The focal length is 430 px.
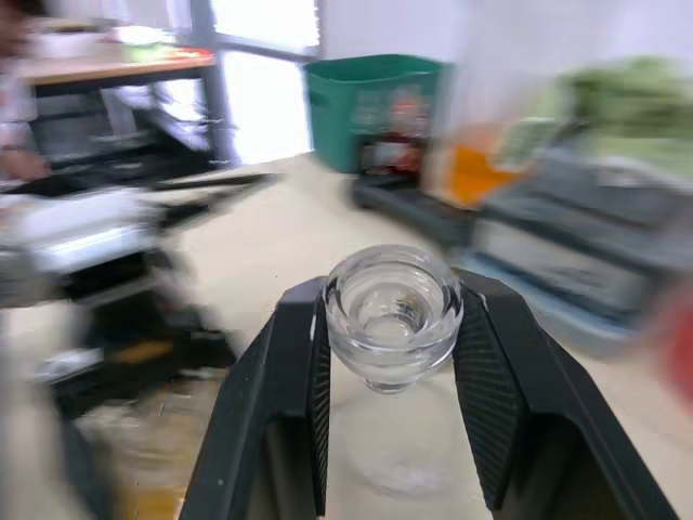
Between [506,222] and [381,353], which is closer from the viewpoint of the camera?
[381,353]

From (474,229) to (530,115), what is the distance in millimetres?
123

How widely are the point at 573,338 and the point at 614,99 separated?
21.5cm

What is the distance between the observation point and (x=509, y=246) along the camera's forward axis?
0.413 metres

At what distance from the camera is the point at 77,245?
0.165 metres

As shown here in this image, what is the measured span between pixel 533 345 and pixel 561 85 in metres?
0.410

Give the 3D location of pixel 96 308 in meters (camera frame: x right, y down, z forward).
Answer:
(-0.107, 0.023, 0.180)

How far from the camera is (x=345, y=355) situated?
0.086m

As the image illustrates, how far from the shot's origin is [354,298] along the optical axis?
0.093 m

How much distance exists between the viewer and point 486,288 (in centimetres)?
8.1

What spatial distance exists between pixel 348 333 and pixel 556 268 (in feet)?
1.158

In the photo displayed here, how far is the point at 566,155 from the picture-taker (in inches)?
15.49

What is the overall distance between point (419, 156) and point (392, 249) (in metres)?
0.528

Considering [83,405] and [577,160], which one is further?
[577,160]

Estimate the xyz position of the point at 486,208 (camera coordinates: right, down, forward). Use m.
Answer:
(0.136, -0.046, 0.420)

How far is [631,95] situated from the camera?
1.191ft

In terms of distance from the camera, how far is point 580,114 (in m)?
0.387

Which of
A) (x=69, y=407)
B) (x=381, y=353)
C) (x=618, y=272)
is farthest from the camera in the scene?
(x=618, y=272)

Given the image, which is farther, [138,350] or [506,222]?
[506,222]

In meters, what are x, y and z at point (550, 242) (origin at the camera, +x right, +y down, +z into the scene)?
(0.181, -0.011, 0.380)

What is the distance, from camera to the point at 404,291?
3.69 inches

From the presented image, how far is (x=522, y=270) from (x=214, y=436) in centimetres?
39.6

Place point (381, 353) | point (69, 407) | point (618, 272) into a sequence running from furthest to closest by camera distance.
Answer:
point (618, 272) > point (69, 407) > point (381, 353)
